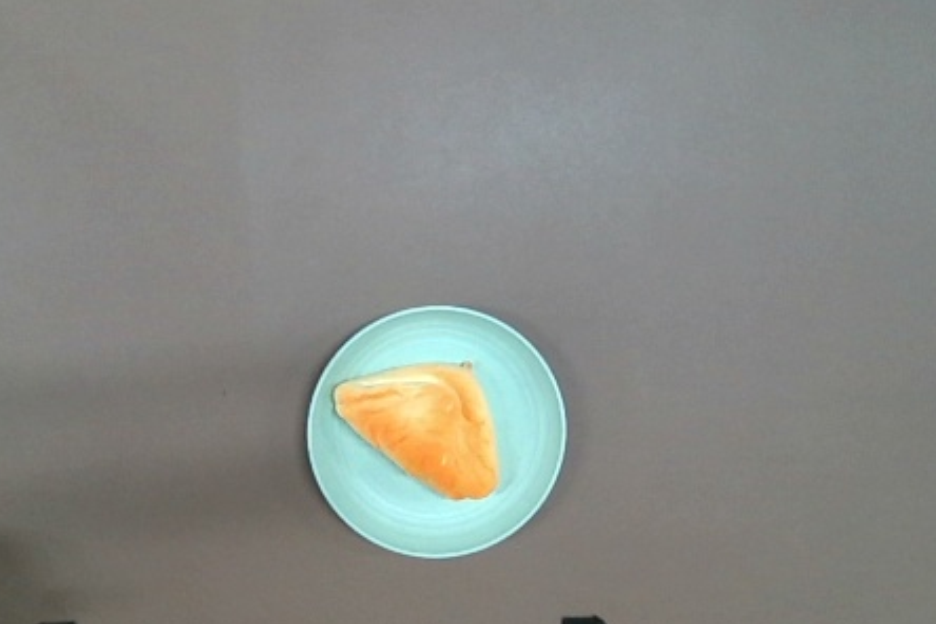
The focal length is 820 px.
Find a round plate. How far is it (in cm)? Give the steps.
Pixel: (378, 500)
Edges: (308, 432), (566, 432)
Size in pixels = 566 - 308 = 258 px
True size ≈ 20.0 cm
Distance = focal length · true size / size in pixels = 820 · 20.0 / 258 = 63.6 cm
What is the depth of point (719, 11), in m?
0.612
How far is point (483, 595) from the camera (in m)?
0.666
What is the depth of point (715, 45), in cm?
61.5
